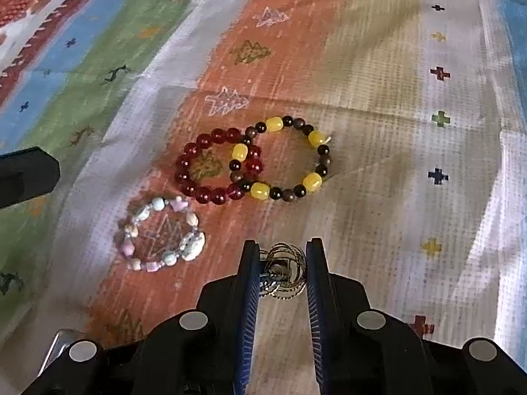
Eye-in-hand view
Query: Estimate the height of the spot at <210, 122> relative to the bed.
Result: 0 millimetres
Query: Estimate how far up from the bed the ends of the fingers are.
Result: 113 millimetres
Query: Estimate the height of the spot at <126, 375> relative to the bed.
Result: 170 millimetres
